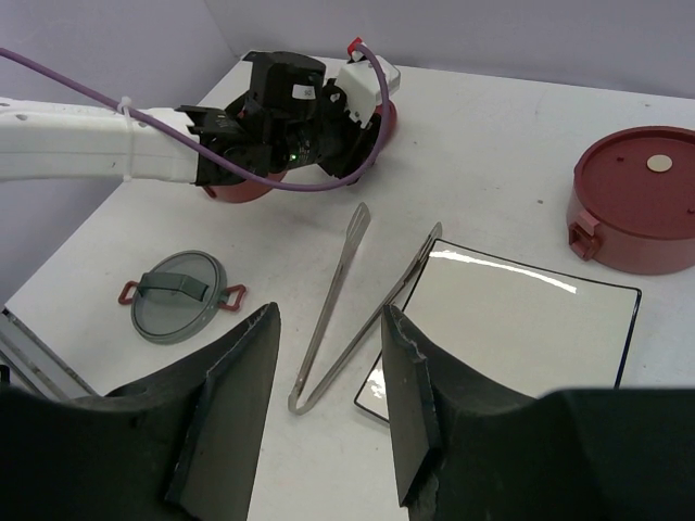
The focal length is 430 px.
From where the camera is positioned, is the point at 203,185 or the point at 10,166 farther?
the point at 203,185

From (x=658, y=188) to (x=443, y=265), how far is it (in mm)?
225

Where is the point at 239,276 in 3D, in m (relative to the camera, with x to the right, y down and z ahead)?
(-0.152, 0.013, 0.597)

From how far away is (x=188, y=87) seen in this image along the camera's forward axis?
0.909 m

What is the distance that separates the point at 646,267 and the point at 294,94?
1.291 feet

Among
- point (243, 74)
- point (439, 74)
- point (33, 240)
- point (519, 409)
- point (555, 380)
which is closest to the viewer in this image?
point (519, 409)

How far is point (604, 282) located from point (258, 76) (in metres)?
0.411

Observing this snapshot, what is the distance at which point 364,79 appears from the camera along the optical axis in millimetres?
457

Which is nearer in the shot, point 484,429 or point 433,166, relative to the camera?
point 484,429

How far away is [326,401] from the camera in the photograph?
465mm

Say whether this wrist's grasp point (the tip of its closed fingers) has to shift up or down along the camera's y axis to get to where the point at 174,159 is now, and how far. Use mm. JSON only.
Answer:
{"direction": "up", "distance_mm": 117}

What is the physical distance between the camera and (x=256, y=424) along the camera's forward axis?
4.53 inches

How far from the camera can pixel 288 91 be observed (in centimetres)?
41.3

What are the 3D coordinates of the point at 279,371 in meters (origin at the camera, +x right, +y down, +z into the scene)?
(-0.080, 0.123, 0.500)

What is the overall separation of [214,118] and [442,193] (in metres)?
0.304

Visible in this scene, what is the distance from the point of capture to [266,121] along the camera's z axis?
419 millimetres

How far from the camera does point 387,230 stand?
56.4 centimetres

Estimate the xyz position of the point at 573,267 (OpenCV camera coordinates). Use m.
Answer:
(0.248, 0.001, 0.463)

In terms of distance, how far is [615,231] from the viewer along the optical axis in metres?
0.407

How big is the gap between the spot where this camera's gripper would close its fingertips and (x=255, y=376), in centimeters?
4.3

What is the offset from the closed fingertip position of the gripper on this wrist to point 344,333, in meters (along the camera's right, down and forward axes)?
(0.003, 0.062, 0.352)

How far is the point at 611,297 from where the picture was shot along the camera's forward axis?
0.413 metres

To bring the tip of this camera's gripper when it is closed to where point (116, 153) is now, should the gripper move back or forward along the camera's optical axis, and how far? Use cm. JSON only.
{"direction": "forward", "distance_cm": 21.3}

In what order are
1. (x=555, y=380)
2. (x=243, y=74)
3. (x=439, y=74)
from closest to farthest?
1. (x=555, y=380)
2. (x=439, y=74)
3. (x=243, y=74)

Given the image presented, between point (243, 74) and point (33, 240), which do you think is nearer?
point (33, 240)

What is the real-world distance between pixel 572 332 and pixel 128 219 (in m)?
0.704
